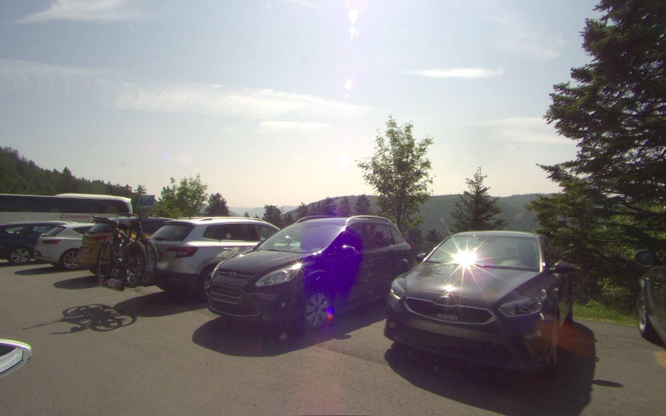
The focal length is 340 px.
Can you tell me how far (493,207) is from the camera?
788 inches

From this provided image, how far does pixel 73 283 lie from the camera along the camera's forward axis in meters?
8.20

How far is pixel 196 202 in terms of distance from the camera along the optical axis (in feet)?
72.5

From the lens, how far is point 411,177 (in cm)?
967

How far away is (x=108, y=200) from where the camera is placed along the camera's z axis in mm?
26946

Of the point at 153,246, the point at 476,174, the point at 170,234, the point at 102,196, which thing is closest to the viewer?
the point at 153,246

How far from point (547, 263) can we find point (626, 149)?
5.81 metres

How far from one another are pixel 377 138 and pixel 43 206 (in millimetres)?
25889

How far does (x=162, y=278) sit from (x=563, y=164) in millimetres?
10159

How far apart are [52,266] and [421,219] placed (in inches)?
478

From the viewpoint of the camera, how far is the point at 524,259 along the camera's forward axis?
511cm

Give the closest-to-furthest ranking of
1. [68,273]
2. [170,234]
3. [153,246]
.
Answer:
[153,246] < [170,234] < [68,273]

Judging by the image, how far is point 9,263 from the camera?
40.1ft

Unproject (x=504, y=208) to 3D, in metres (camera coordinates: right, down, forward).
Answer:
(10.03, -0.30, 19.95)

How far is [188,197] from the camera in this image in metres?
21.2

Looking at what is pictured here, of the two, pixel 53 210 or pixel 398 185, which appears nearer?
pixel 398 185

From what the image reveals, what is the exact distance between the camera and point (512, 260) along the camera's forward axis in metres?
5.94

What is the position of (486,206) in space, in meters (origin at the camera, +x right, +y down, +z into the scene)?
(8.75, -0.43, 19.48)

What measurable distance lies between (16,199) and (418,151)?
2752 centimetres

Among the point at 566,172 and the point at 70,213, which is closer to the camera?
the point at 566,172

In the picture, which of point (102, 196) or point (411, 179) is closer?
point (411, 179)

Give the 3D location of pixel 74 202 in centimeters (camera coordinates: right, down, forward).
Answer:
(-1937, -85, 2542)

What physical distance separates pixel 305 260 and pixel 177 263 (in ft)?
9.26
